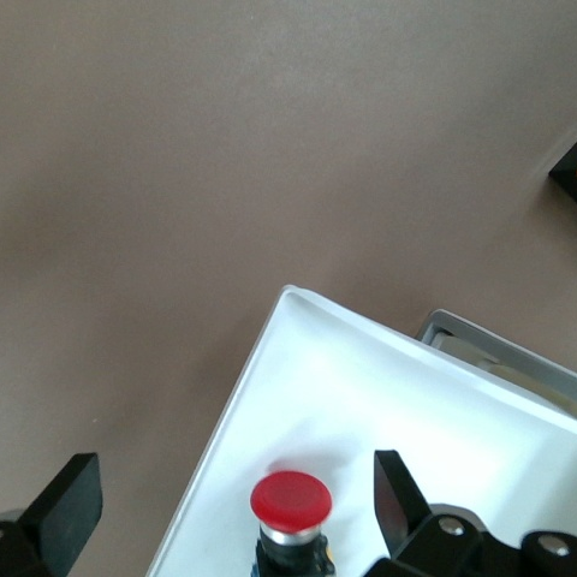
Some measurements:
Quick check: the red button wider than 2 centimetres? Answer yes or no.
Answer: yes
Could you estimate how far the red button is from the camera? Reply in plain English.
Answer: Roughly 22.3 centimetres.
